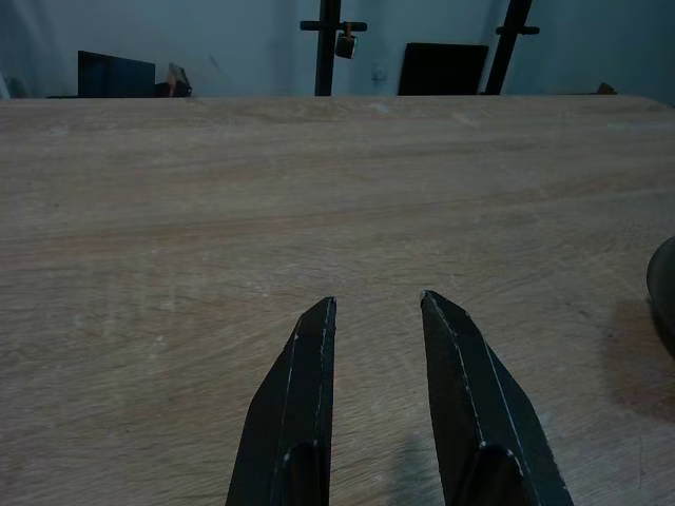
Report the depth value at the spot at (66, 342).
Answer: 187 millimeters
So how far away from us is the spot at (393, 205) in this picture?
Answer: 313 millimeters
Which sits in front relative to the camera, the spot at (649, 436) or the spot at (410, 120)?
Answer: The spot at (649, 436)
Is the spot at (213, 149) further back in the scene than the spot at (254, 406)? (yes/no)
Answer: Yes
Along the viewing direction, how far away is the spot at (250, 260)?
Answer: 245 millimeters
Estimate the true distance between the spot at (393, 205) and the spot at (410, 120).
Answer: 187 millimeters
